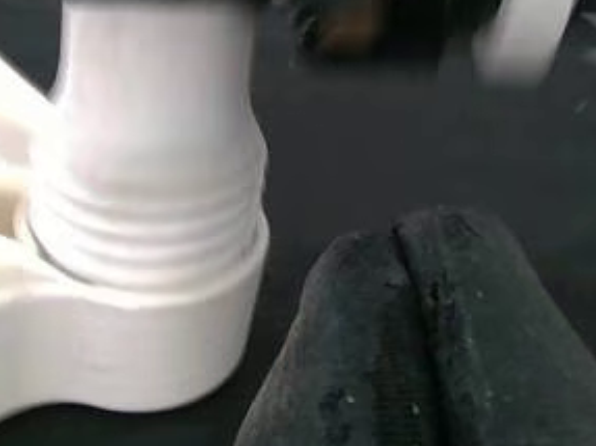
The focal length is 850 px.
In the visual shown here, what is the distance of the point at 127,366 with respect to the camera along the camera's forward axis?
212 millimetres

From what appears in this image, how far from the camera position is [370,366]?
2.68 inches

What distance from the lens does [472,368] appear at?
0.067m

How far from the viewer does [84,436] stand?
0.689ft

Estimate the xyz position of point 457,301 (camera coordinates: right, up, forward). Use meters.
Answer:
(0.014, -0.007, 0.074)

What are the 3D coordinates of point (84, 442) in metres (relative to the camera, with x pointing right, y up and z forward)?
(-0.052, -0.053, 0.209)

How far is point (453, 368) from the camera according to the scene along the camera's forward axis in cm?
6.8

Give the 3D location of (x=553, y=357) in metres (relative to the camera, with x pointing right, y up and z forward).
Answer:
(0.021, -0.011, 0.069)

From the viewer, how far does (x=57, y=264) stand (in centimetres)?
20.6

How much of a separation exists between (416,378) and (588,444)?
0.014 m

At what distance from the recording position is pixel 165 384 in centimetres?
21.6

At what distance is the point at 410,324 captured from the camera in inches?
2.89

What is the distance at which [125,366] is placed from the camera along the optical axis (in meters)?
0.212
